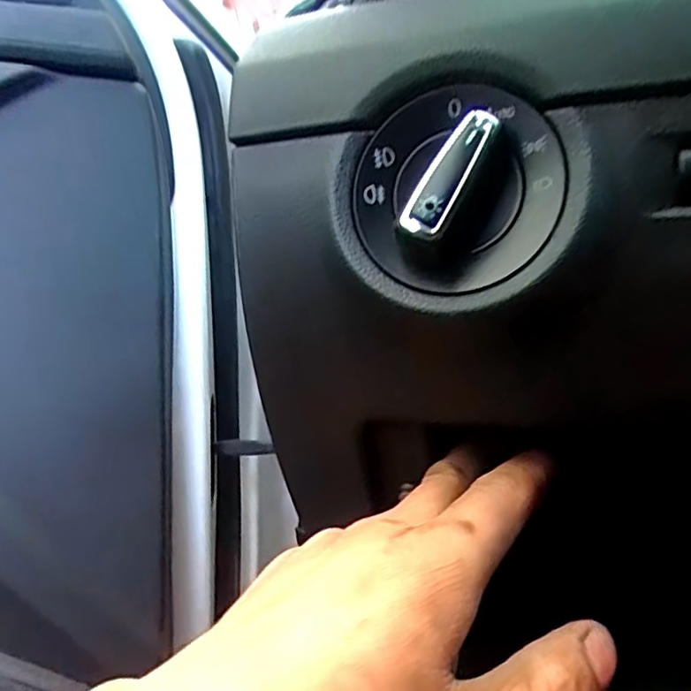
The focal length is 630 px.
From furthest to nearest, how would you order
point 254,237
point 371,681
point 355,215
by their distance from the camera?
point 254,237 > point 355,215 > point 371,681

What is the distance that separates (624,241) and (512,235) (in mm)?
29

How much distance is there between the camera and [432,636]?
0.486ft

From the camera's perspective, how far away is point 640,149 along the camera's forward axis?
6.58 inches

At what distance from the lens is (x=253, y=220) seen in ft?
0.710

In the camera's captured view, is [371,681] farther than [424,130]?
No

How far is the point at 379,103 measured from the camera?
18.6cm

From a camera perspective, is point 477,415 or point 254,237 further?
point 254,237

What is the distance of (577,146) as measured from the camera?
173 millimetres

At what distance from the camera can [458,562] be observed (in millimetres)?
163

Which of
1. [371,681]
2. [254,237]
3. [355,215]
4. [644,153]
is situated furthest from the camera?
[254,237]

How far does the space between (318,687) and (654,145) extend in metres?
0.157

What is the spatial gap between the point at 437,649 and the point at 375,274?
0.101 meters

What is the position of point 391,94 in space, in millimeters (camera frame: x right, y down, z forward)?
(14, -73, 184)

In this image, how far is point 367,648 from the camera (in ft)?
0.477

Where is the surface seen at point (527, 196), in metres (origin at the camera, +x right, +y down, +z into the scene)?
(0.052, -0.042, 0.180)

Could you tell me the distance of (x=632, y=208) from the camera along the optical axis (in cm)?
16.9

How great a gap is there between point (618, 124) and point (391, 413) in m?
0.108

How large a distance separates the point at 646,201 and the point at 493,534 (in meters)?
0.099

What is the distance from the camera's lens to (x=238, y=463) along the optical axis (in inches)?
17.53

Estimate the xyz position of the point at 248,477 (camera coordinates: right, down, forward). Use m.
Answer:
(-0.070, 0.095, 0.455)
